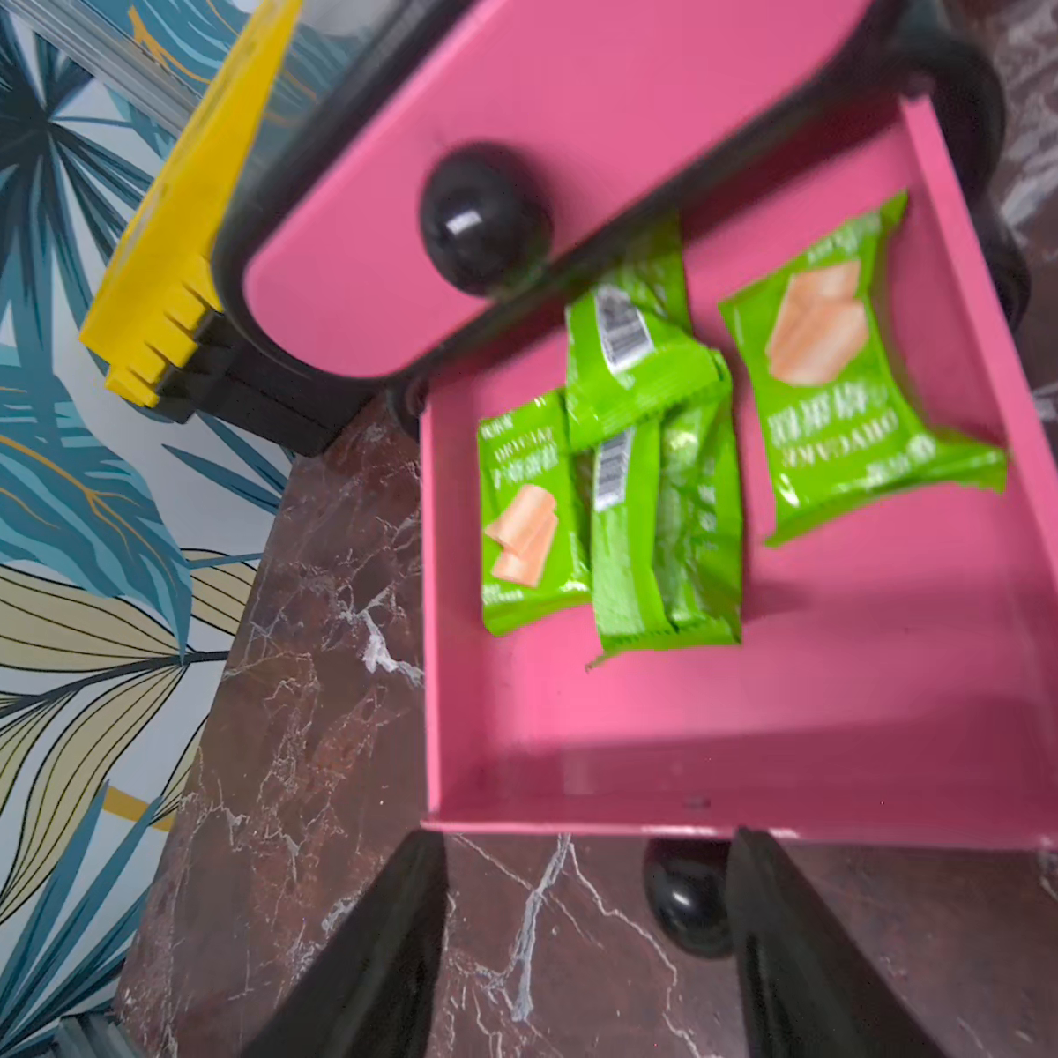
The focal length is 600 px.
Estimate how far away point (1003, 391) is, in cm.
11.8
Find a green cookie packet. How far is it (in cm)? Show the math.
Pixel: (847, 438)
Opposite edges: (823, 239), (885, 494)
Apparent size = sqrt((885 - 823)**2 + (494 - 239)**2) = 262 px
Physical size ~ 6.4 cm
Distance = focal length * physical size / apparent size = 600 * 6.4 / 262 = 14.7 cm
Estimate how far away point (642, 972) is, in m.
0.207
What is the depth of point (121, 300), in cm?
39.4
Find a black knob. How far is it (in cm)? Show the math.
Pixel: (483, 207)
Opposite edges: (426, 249), (538, 193)
Apparent size = sqrt((538 - 426)**2 + (249 - 193)**2) = 125 px
Physical size ~ 2.7 cm
Distance = focal length * physical size / apparent size = 600 * 2.7 / 125 = 13.0 cm
